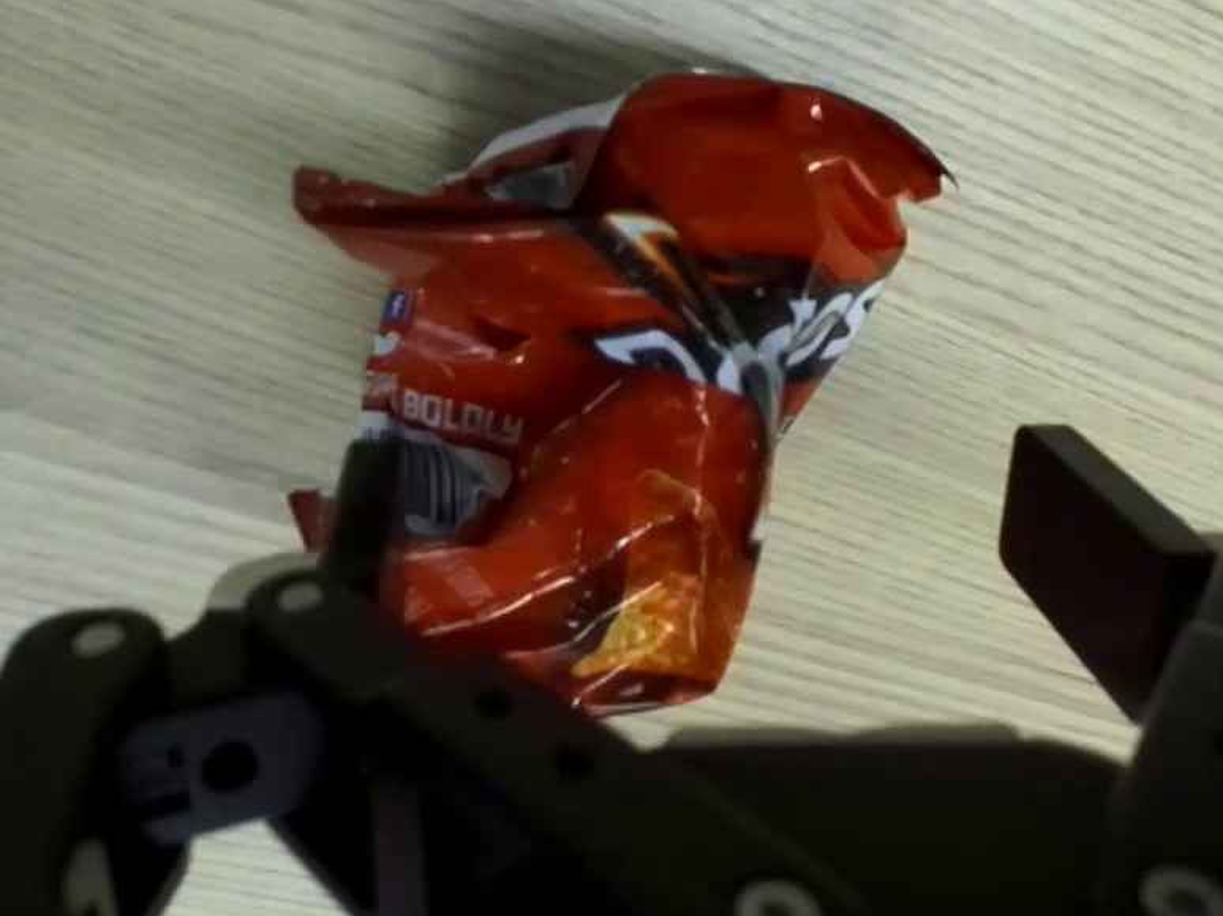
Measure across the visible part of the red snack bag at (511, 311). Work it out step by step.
Physical size ≈ 7.7 cm
Edges: (306, 220), (781, 432)
Size in pixels = √((781 - 306)² + (432 - 220)²) = 520 px
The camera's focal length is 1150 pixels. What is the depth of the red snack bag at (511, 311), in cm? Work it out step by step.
Depth = focal length · physical size / size in pixels = 1150 · 7.7 / 520 = 17.0 cm
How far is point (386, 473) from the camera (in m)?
0.146
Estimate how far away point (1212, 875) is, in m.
0.069
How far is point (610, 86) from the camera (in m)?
0.216
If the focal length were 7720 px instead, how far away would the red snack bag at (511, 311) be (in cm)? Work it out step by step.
Depth = focal length · physical size / size in pixels = 7720 · 7.7 / 520 = 114.3 cm
